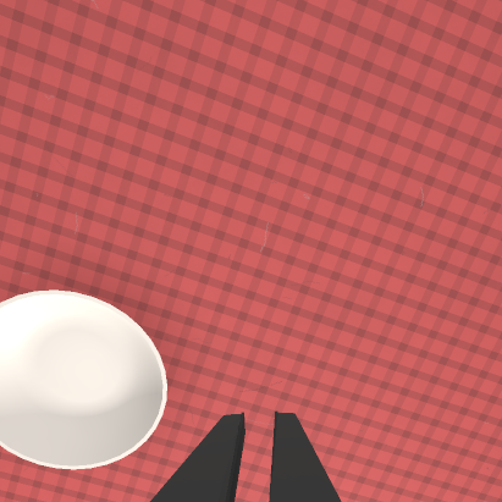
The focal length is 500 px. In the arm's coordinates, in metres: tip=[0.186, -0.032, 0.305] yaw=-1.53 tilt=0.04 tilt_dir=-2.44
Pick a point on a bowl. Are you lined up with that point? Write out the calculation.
Bowl: pixel (62, 379)
Going straight down, the gripper lands at: (274, 217)
Offset right in the picture ≈ -0.159 m
Offset up in the picture ≈ -0.118 m
Picture right, in the arm's axes = (cos(yaw), sin(yaw)) = (cos(-1.53), sin(-1.53)) = (0.041, -0.999)
Picture up, in the arm's axes = (-sin(yaw), cos(yaw)) = (0.999, 0.041)
Move = offset right × picture right + offset up × picture up = -0.159 × (0.041, -0.999) + (-0.118) × (0.999, 0.041) = (-0.124, 0.154) m
New position = tip + move = (0.186, -0.032) + (-0.124, 0.154) = (0.062, 0.122) m
Distance to move = √((-0.124)² + 0.154²) = 0.198 m
Lined up (within 0.02 m)? 0.198 ≥ 0.02, so no
